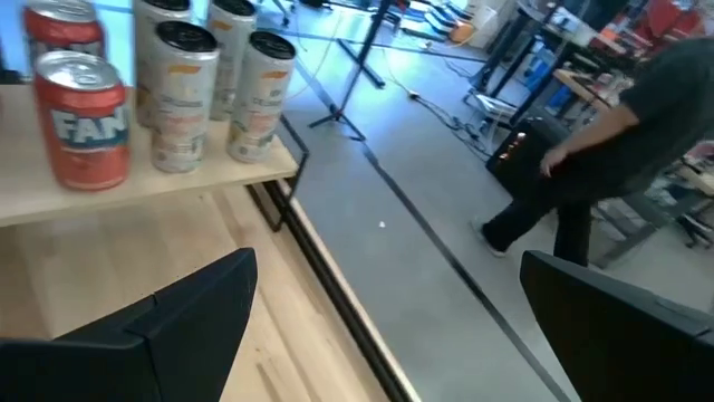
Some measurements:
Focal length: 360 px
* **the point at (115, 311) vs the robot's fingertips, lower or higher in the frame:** lower
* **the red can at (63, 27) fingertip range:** 40.7 cm
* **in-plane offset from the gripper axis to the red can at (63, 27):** 29.0 cm left, 9.0 cm up
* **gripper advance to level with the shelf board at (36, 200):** 21.5 cm
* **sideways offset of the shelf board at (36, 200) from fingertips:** 31.6 cm left
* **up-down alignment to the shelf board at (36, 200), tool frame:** 6.0 cm down
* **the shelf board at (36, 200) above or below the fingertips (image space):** above
